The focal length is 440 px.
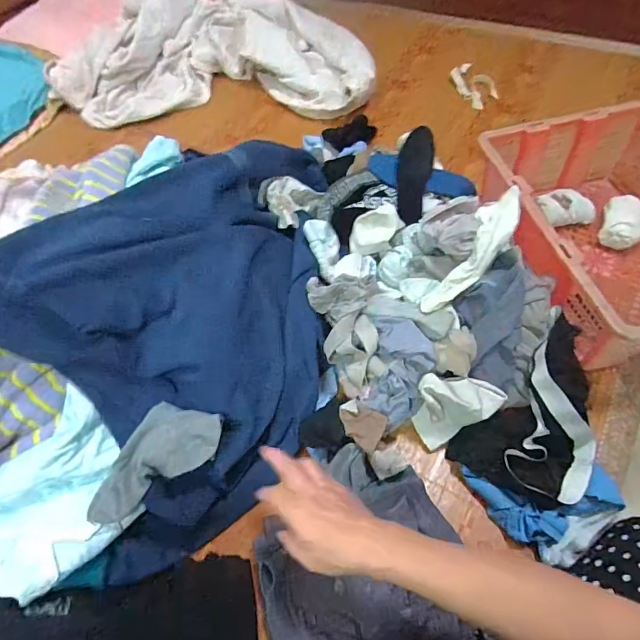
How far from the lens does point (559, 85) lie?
121.2cm

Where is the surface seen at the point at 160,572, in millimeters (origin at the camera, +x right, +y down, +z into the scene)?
(-207, 327, 567)

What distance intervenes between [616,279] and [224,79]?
3.622 ft

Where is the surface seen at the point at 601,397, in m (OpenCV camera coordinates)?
(0.431, 0.118, 0.669)

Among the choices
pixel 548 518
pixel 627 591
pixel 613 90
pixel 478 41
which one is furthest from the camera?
pixel 478 41

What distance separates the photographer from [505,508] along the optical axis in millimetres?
582

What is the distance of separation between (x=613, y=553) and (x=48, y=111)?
1.533 metres

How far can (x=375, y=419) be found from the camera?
60.9 centimetres

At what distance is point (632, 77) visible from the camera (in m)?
1.055

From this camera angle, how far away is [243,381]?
0.603 meters

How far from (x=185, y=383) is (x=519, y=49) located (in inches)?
50.79

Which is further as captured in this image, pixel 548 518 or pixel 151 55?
pixel 151 55

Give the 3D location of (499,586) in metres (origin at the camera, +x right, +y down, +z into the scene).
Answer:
(0.143, 0.212, 0.349)

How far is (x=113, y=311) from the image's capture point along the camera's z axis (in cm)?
54.7

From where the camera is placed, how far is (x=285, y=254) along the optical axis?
2.324ft

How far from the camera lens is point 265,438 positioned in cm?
62.3

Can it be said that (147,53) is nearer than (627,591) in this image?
No

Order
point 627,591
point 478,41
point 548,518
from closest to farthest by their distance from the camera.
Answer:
point 627,591
point 548,518
point 478,41

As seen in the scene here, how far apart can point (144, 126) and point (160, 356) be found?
2.841 feet

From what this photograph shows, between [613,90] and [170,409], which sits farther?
[613,90]

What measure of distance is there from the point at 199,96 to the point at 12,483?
3.456 ft

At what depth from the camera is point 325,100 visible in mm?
1100

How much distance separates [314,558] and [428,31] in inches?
57.19
